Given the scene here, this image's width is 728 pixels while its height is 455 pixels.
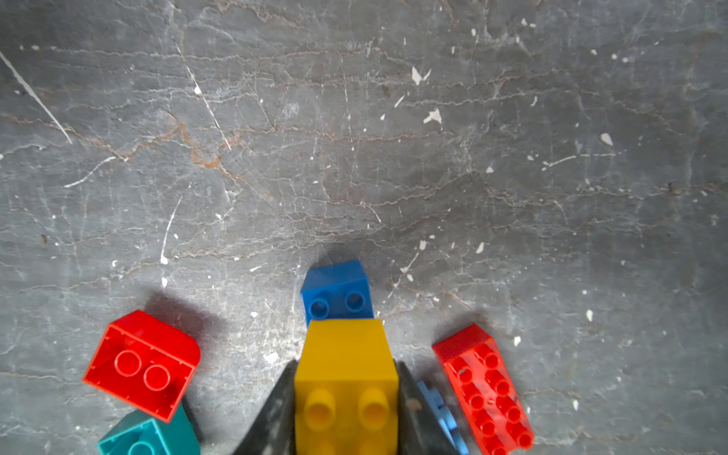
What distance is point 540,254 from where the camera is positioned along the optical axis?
6.35 inches

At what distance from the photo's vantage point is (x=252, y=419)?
0.514ft

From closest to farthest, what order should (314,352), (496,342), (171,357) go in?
(314,352), (171,357), (496,342)

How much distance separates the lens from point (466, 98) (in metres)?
0.153

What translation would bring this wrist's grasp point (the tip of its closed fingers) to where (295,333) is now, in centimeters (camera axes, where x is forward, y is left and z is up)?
(6.0, 3.4, -0.9)

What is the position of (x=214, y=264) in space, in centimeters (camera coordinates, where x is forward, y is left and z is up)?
(15.1, 8.0, -2.0)

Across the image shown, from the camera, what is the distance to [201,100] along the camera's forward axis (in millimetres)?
145

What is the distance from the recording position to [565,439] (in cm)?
17.0

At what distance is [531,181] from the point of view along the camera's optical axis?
0.158 m

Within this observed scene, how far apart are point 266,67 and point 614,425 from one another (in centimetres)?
30.9

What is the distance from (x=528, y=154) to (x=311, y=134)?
0.133m

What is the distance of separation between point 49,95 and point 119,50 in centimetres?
4.5

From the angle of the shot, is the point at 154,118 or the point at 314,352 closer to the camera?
the point at 314,352

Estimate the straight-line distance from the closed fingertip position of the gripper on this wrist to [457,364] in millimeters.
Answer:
79

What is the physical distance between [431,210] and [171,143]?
0.156 meters

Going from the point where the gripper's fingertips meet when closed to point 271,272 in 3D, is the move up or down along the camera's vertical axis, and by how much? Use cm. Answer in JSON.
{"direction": "up", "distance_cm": 2.6}

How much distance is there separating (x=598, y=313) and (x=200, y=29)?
29.2 centimetres

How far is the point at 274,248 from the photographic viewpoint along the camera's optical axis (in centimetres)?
15.2

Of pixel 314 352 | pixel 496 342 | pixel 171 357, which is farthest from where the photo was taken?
pixel 496 342

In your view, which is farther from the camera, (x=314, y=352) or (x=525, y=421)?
(x=525, y=421)

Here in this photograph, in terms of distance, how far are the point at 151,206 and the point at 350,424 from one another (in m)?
0.151

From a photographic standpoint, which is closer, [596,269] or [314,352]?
[314,352]

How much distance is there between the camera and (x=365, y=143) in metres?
0.151

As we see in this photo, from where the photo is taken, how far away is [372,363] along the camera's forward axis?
79 mm

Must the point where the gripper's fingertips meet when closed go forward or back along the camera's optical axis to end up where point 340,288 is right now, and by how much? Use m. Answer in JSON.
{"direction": "forward", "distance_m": 0.024}

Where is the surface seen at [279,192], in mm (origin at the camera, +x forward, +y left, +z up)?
(150, 42, 20)

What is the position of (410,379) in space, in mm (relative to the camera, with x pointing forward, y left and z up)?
(78, -18, -43)
